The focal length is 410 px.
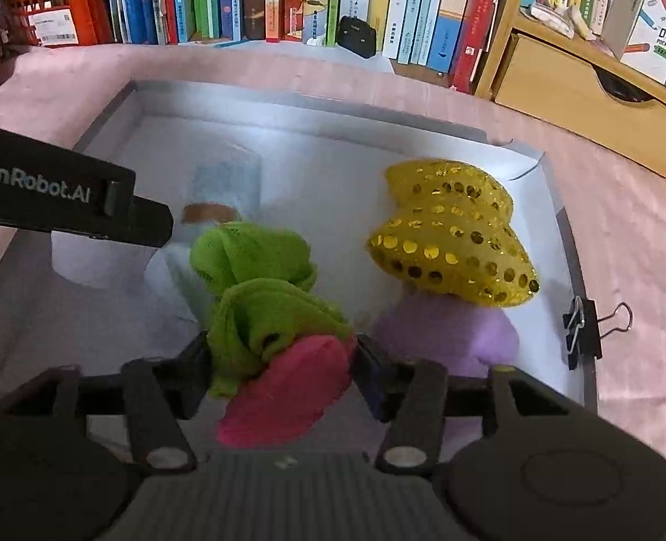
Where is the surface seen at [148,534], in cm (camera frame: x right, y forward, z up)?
(-2.2, 3.9, -3.4)

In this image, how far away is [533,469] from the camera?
5.3 cm

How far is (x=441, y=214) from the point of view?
174 millimetres

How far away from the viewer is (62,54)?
0.980 ft

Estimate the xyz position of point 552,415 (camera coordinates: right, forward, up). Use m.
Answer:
(0.046, 0.072, -0.030)

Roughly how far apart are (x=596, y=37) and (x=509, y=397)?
382 mm

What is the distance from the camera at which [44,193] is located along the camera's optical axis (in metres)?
0.07

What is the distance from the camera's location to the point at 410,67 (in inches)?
13.93

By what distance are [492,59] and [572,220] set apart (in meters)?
0.15

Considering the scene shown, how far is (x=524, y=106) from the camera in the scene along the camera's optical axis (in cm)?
31.2

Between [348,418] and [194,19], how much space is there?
0.38 metres

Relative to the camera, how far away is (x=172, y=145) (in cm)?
24.7

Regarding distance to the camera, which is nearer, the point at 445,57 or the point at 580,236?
the point at 580,236

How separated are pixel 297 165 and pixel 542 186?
0.16m

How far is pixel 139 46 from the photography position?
0.31 metres

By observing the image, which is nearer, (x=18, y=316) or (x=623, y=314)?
(x=18, y=316)

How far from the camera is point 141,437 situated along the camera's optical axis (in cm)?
6.0

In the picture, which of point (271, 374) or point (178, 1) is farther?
point (178, 1)

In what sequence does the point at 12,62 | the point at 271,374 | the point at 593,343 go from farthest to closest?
the point at 12,62 → the point at 593,343 → the point at 271,374

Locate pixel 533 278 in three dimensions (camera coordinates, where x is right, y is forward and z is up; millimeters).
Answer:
(89, 165, -5)

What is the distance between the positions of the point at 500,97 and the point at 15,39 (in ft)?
1.69

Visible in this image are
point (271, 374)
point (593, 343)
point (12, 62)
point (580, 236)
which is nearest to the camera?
point (271, 374)

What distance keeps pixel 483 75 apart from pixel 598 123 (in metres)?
0.12
